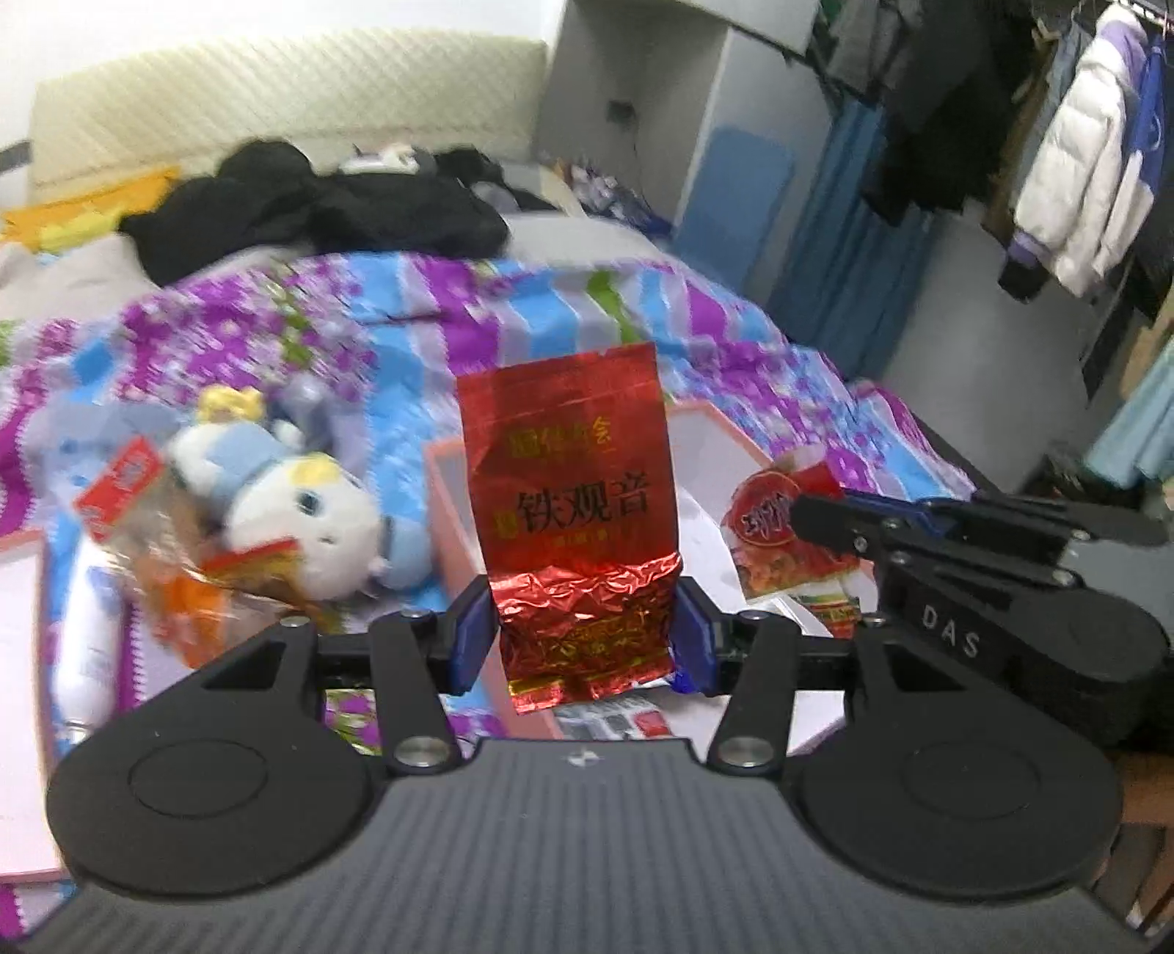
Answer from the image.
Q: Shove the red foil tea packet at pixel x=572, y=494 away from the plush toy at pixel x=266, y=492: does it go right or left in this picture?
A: right
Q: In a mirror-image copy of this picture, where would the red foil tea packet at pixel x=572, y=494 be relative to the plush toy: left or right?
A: left
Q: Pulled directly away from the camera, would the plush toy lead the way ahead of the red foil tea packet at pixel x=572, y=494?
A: yes
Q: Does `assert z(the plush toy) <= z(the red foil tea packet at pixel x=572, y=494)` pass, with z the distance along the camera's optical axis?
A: no
